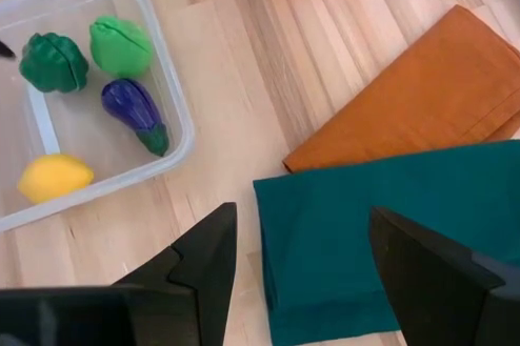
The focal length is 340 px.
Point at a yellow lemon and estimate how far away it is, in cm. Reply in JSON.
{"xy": [56, 175], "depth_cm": 25.5}
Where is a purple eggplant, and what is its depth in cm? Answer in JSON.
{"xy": [128, 104], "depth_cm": 27.5}
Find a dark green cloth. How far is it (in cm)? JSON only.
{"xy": [471, 190], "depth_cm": 27.9}
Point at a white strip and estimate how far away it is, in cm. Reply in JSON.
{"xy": [37, 101], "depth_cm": 31.0}
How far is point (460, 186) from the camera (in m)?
0.280
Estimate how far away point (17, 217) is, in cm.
22.3
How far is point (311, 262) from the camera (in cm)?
26.1
